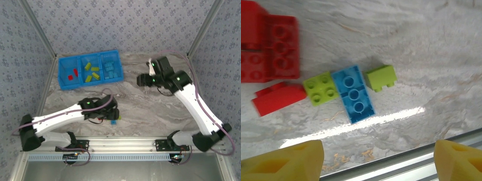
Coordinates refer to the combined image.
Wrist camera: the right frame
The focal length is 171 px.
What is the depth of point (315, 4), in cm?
19.7
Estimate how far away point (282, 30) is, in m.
0.173
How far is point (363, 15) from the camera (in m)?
0.212
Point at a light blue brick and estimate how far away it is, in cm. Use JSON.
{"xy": [353, 94], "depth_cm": 19.9}
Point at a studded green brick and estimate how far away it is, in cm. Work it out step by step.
Location: (320, 89)
Edges: (307, 94), (334, 83)
Span in the image = √((334 − 307)² + (94 − 83)²) = 29 px
True span ≈ 3.1 cm
Depth = focal length × true span / span in the image = 171 × 3.1 / 29 = 18.3 cm
